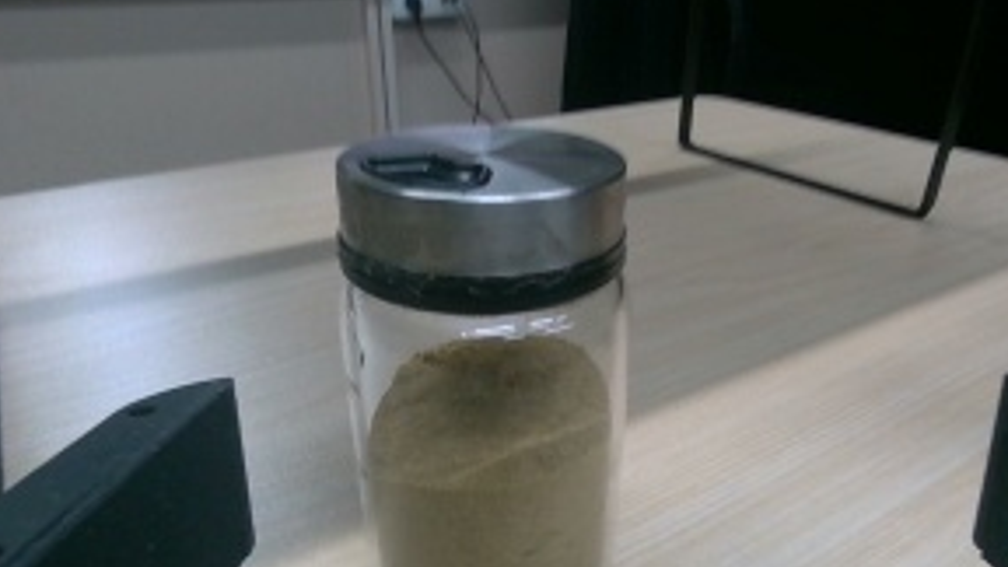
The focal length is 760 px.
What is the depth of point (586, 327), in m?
0.17
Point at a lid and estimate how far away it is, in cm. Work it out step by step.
Pixel: (481, 208)
Opposite edges: (341, 218), (621, 218)
Apparent size = 621 - 341 = 280 px
Real size ≈ 6.1 cm
Depth = focal length × real size / apparent size = 760 × 6.1 / 280 = 16.6 cm
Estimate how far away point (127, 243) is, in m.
0.47
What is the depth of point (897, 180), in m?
0.61
